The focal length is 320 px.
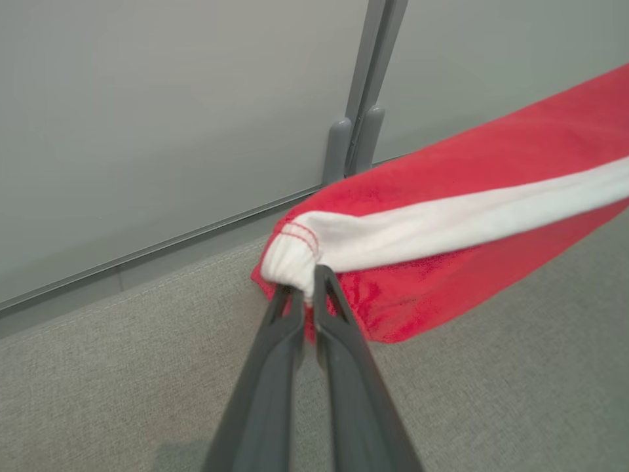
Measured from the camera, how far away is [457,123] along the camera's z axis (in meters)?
0.68

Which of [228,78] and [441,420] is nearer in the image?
[441,420]

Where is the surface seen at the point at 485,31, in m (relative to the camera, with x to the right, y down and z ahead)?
(0.268, -0.322, 0.489)

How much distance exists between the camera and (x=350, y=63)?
42.9cm

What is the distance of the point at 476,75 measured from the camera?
576 millimetres

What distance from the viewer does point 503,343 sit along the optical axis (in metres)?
0.27

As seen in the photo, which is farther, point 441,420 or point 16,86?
point 16,86

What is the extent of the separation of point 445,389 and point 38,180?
470mm

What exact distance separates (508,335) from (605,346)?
89 mm

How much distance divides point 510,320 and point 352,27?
0.36 metres

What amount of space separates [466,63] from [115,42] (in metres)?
0.52

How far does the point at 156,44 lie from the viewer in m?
0.30

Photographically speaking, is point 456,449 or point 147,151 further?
point 147,151

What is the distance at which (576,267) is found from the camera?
314 millimetres

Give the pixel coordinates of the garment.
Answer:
[553,131]

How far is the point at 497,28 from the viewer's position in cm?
49.5

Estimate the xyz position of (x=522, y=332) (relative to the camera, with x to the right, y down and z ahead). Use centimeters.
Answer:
(17.6, 8.1, 27.2)

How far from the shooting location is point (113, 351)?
245 mm
